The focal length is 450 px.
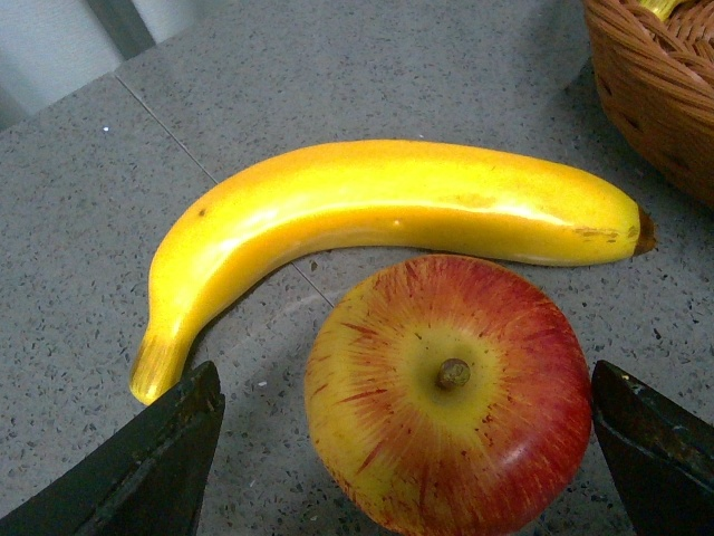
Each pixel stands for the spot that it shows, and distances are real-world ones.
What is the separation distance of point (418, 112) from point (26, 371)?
0.694 ft

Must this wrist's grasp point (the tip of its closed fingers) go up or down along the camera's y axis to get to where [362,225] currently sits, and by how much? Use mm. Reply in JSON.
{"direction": "up", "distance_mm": 40}

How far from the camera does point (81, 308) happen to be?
19.2cm

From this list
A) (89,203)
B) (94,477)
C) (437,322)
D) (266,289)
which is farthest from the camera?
(89,203)

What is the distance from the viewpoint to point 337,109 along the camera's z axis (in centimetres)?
23.5

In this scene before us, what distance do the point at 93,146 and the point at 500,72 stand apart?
0.227 m

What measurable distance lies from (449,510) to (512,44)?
0.247 m

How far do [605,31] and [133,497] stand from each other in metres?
0.187

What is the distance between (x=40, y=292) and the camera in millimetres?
199

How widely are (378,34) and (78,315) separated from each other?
223 mm

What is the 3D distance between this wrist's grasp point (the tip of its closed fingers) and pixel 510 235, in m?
0.079

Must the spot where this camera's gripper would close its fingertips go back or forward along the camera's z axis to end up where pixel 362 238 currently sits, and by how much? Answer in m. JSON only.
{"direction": "forward", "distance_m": 0.070}

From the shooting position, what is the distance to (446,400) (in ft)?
0.290

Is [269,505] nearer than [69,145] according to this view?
Yes

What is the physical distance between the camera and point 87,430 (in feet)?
0.539

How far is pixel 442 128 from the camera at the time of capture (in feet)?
0.717

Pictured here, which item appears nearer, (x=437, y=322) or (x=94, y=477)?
(x=94, y=477)

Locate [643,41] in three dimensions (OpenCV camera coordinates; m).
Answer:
(0.091, -0.074, 0.140)

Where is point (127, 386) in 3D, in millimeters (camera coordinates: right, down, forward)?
(-89, 43, 171)

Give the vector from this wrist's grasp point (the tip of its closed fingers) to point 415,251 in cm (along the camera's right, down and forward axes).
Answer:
(1.5, -3.1, 8.3)

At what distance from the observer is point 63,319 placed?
7.48 inches

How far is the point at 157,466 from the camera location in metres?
0.071

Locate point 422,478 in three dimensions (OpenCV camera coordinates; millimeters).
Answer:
(12, 38, 84)

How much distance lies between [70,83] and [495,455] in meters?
0.324

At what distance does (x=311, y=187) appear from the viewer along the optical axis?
16.1 centimetres

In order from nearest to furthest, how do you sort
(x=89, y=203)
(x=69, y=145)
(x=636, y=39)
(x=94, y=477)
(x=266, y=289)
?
(x=94, y=477)
(x=636, y=39)
(x=266, y=289)
(x=89, y=203)
(x=69, y=145)

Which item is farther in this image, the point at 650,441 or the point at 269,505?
the point at 269,505
